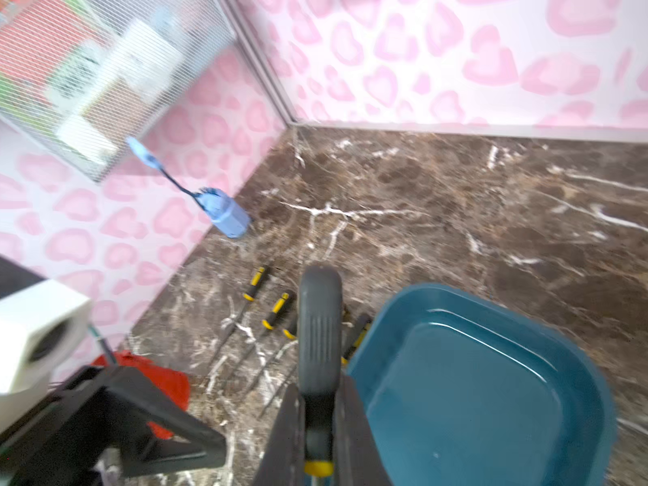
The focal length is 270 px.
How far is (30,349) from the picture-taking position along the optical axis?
0.099 metres

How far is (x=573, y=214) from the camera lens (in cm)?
31.5

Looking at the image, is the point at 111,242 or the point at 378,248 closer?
the point at 378,248

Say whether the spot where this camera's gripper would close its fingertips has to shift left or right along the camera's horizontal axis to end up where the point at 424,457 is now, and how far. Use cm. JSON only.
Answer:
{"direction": "right", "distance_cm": 9.1}

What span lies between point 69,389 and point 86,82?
16.43 inches

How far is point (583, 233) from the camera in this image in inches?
11.87

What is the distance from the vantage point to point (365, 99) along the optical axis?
55.0 centimetres

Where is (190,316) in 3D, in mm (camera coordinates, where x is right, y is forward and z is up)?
(-251, 493, -129)

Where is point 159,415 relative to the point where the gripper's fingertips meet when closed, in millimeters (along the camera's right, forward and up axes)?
(-95, 58, -43)

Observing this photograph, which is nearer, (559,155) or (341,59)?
(559,155)

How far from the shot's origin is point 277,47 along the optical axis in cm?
57.9

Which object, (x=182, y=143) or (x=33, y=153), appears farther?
(x=182, y=143)

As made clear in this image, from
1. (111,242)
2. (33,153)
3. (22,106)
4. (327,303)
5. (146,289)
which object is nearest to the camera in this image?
(327,303)

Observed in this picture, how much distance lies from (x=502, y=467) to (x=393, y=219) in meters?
0.277

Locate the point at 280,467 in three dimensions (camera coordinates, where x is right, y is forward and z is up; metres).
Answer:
(-0.010, 0.062, -0.049)

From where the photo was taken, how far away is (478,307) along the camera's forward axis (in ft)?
0.815

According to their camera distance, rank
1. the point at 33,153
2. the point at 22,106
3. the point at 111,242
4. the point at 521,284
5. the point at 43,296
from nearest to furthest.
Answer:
the point at 43,296 < the point at 521,284 < the point at 22,106 < the point at 33,153 < the point at 111,242

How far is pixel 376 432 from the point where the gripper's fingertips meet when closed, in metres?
0.229

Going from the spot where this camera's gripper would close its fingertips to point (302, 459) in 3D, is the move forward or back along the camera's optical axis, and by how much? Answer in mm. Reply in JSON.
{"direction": "back", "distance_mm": 26}

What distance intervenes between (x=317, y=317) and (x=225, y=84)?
2.190 feet

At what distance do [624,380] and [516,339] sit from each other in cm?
7.8

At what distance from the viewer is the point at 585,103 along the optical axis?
1.181 ft

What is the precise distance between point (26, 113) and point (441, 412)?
59.4 cm

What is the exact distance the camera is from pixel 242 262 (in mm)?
506

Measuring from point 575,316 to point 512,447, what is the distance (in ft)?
0.415

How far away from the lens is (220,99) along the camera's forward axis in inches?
23.84

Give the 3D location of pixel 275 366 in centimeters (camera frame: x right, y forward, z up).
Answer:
(-6.8, 36.9, -15.8)
